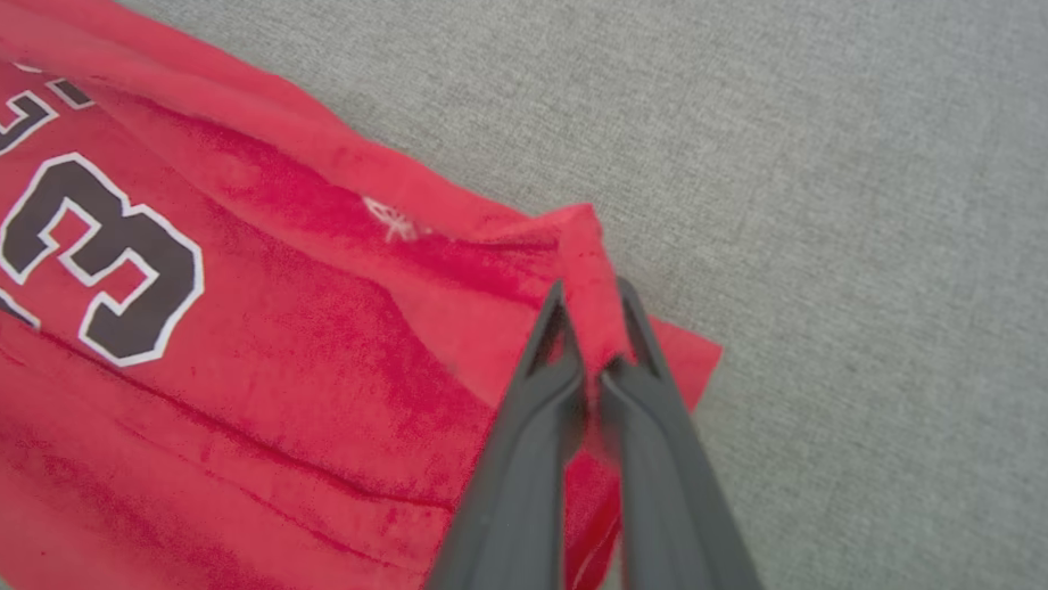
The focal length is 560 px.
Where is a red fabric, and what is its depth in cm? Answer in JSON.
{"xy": [258, 334], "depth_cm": 16.4}
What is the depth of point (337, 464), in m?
0.153
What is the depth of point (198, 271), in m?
0.170
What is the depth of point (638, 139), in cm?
18.7
